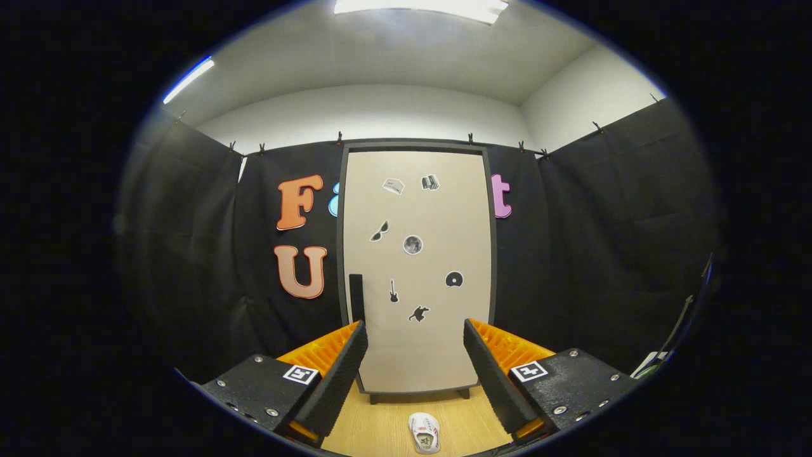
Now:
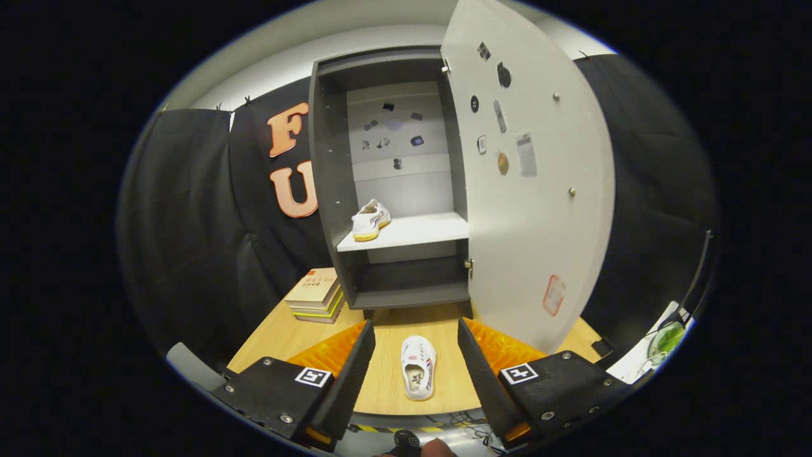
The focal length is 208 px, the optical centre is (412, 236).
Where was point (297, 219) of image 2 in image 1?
[299, 299]
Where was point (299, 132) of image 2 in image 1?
[310, 211]
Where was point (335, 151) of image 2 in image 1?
hidden
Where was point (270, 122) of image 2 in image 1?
[281, 187]
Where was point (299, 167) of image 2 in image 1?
[306, 251]
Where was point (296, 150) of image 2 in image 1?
[305, 230]
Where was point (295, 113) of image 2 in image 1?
[308, 185]
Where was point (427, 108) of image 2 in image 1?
hidden
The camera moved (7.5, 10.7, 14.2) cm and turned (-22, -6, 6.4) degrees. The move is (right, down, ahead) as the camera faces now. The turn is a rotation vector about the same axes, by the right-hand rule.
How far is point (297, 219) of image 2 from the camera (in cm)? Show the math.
Match in image 1: (299, 299)
Lens distortion: too large to triangulate
Estimated depth ≈ 84.8 cm
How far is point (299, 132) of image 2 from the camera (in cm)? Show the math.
Match in image 1: (310, 211)
Lens distortion: too large to triangulate
Estimated depth ≈ 72.3 cm
